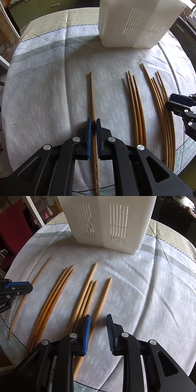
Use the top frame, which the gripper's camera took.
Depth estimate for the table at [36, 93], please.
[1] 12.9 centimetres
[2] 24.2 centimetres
[1] 12.9 centimetres
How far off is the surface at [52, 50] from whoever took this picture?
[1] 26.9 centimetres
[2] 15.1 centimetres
[2] 15.1 centimetres
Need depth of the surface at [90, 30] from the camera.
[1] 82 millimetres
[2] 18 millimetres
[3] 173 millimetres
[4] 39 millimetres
[3] 173 millimetres
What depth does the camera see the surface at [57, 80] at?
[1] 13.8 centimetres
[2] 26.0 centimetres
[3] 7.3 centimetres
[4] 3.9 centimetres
[1] 13.8 centimetres
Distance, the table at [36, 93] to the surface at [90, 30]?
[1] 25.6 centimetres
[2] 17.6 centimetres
[2] 17.6 centimetres
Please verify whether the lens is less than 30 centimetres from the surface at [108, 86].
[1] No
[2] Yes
[2] Yes
